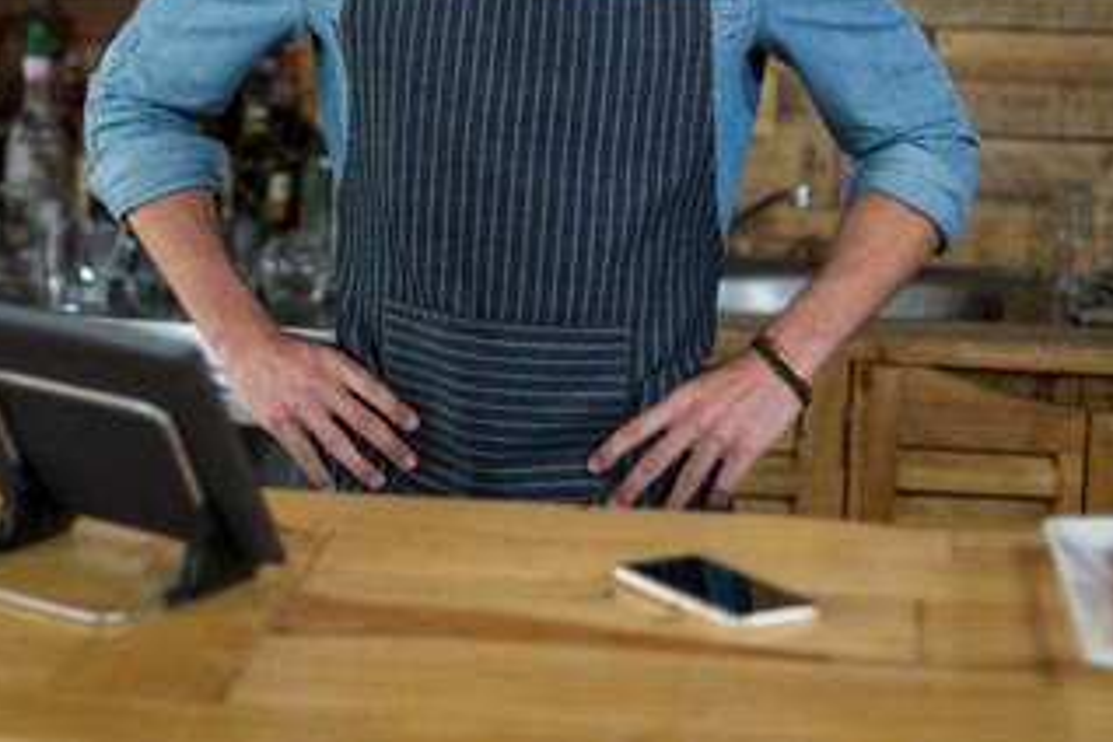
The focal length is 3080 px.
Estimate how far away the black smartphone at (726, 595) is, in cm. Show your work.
Edge pixels: (625, 561), (803, 622)
True span across the view: about 13.3 cm
Span in the image = sqrt((803 - 625)^2 + (622 - 561)^2) = 188 px
Depth = focal length * true span / span in the image = 3080 * 13.3 / 188 = 217.9 cm
